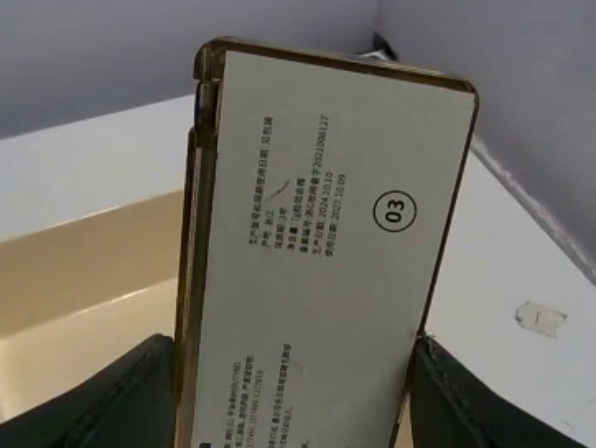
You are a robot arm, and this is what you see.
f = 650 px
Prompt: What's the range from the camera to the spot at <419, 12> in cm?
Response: 53.0

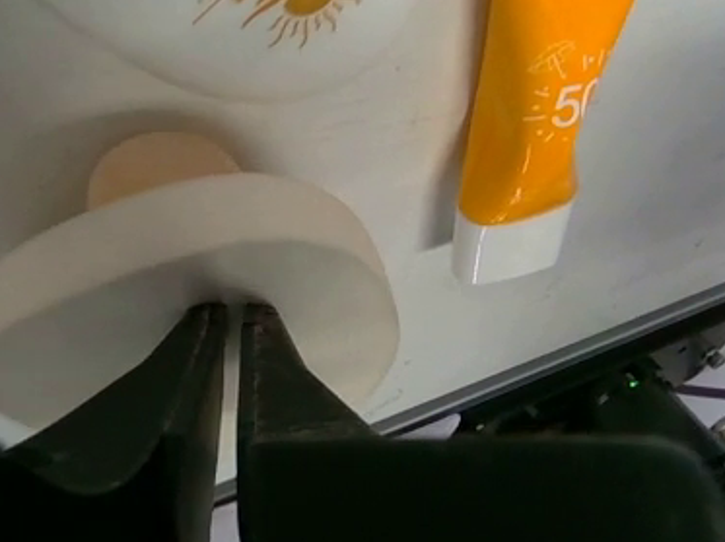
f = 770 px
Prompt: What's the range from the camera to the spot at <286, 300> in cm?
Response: 13.9

